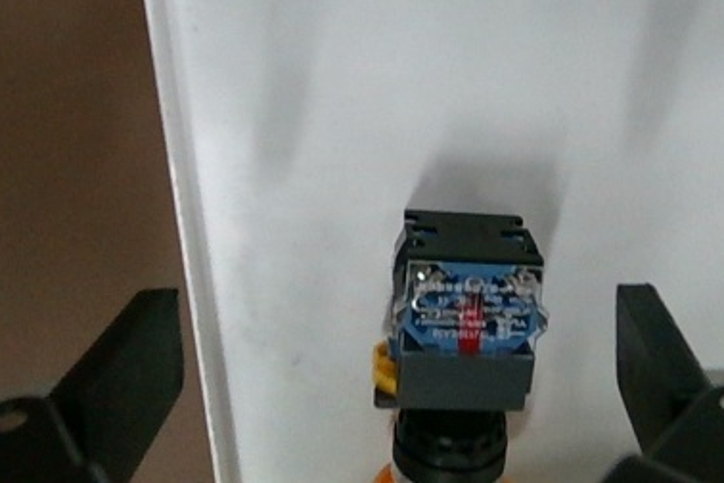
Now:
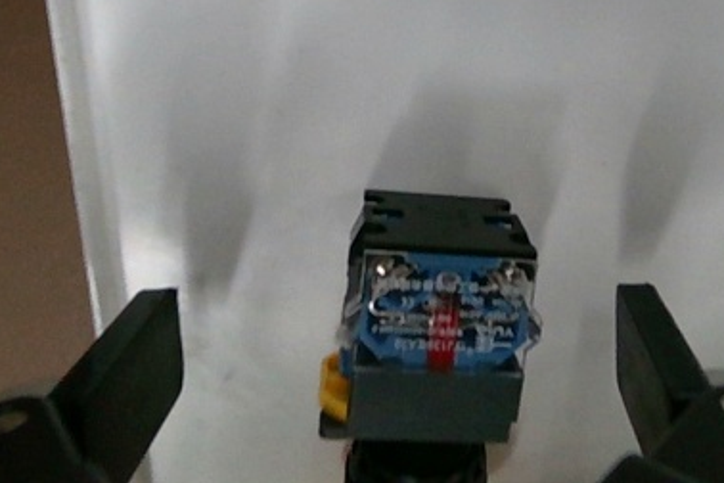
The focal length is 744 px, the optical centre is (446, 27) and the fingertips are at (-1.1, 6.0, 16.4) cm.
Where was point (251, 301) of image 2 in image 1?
[315, 301]
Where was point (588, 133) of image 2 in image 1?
[584, 158]
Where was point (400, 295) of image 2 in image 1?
[437, 295]
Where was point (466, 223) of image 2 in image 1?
[487, 236]
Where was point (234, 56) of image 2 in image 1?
[299, 105]
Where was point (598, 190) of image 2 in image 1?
[593, 204]
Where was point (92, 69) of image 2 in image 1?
[187, 119]
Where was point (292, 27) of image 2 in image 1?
[344, 82]
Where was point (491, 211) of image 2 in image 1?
[507, 226]
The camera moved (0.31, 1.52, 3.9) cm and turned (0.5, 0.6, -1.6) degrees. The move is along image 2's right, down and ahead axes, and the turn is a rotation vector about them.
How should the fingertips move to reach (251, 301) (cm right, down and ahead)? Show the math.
Match in image 1: (315, 301)
Lens distortion: small
Corrected for the turn = (315, 301) rotated by (-0.5, -0.6, 1.6) degrees = (299, 305)
Parallax in x = 299 − 251 = 48 px
Pixels from centre = 299 − 446 = -147 px
Depth = (focal length × move right − pixels from centre × move ahead) / parallax = (744 × 0.31 − (-147) × 3.9) / 48 = (230.64 − (-573.3)) / 48 = 803.94 / 48 = 16.7 cm
Right of the camera = (x − centre x) × depth / focal length = (251 − 446) × 16.7 / 744 = -4.4 cm
Down from the camera = (y − centre y) × depth / focal length = (301 − 27) × 16.7 / 744 = 6.2 cm
Offset = (right, down, depth) − fingertips = (-4.4, 6.2, 16.7) − (-1.1, 6.0, 16.4) = (-3.3, 0.2, 0.3) cm
Between the fingers? maybe
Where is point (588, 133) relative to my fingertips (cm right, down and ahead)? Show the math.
Match in image 1: (584, 158)
Lens distortion: small
Corrected for the turn = (584, 158) rotated by (-0.5, -0.6, 1.6) degrees = (572, 168)
Parallax in y = 168 − 133 = 35 px
Pixels from centre = 168 − 27 = 141 px
Depth = (focal length × move down − pixels from centre × move ahead) / parallax = (744 × 1.52 − 141 × 3.9) / 35 = (1130.88 − 549.9) / 35 = 580.98 / 35 = 16.6 cm
Right of the camera = (x − centre x) × depth / focal length = (588 − 446) × 16.6 / 744 = 3.2 cm
Down from the camera = (y − centre y) × depth / focal length = (133 − 27) × 16.6 / 744 = 2.4 cm
Offset = (right, down, depth) − fingertips = (3.2, 2.4, 16.6) − (-1.1, 6.0, 16.4) = (4.3, -3.6, 0.2) cm
Between the fingers? no
